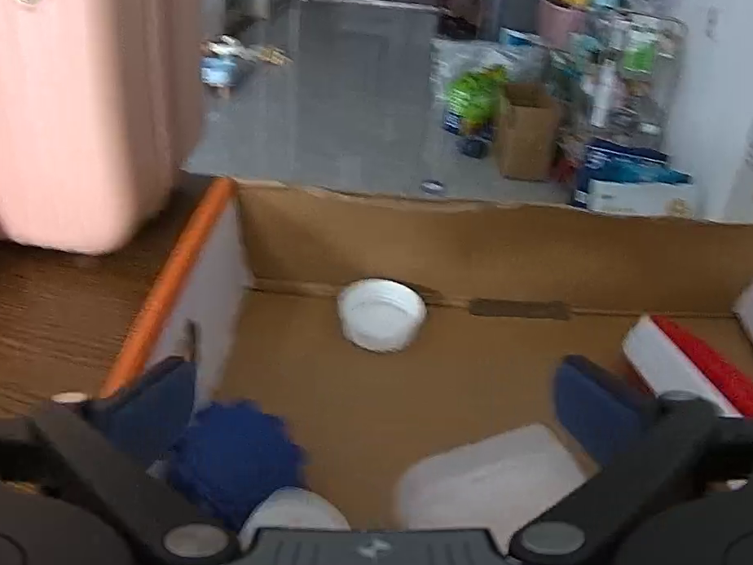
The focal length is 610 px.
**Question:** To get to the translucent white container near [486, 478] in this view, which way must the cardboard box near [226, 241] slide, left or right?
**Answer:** right

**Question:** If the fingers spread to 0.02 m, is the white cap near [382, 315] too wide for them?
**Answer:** yes

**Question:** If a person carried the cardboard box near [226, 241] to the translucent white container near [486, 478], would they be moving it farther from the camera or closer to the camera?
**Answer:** closer

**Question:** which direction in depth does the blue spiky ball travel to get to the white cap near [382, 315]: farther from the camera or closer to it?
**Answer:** farther

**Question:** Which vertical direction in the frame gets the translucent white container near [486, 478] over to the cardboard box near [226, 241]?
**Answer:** up

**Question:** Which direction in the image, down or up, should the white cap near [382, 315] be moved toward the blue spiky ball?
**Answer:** down

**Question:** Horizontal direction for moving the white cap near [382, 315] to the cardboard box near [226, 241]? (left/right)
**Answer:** left

